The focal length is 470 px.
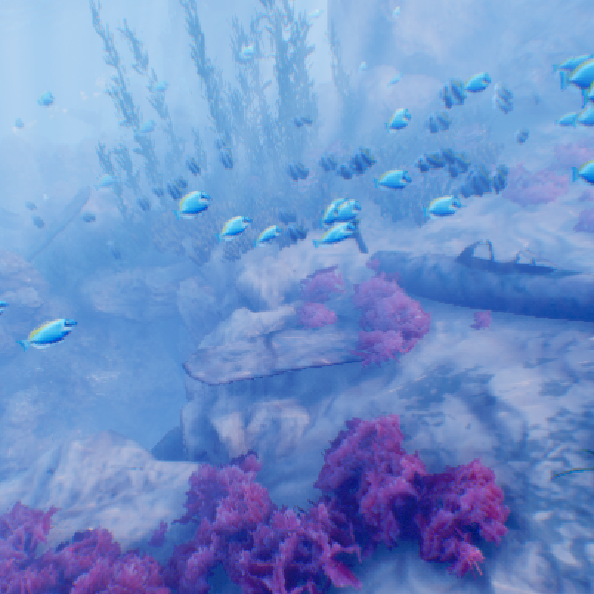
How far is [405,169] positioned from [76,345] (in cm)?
1344

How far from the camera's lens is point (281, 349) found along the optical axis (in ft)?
33.4

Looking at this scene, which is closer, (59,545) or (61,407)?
(59,545)

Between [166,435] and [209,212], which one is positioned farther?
[209,212]

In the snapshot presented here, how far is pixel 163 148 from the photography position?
31.7 m

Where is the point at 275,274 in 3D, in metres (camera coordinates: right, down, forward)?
(-0.68, -0.59, 13.77)

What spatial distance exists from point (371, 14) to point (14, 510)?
2275 centimetres

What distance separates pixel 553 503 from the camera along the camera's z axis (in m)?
5.08

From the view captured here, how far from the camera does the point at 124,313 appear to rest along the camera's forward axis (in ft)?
55.0

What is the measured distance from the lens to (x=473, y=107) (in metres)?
21.9

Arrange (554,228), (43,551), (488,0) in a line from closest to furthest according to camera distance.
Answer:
(43,551) < (554,228) < (488,0)

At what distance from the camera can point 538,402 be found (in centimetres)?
669

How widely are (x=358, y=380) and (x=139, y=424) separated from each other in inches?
461

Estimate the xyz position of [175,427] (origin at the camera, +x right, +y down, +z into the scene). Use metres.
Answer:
(-3.11, 3.34, 11.41)

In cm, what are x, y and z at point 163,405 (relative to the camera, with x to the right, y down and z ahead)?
(-547, 446, 1835)

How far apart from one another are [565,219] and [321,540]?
1212 cm

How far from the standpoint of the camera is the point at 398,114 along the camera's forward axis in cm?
974

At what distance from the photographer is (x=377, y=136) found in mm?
22152

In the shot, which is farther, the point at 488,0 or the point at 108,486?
the point at 488,0

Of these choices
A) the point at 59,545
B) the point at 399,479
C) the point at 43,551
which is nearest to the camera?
the point at 399,479

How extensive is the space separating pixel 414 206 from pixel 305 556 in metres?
12.7

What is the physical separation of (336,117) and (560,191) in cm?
1192

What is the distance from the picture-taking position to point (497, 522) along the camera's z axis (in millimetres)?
4933
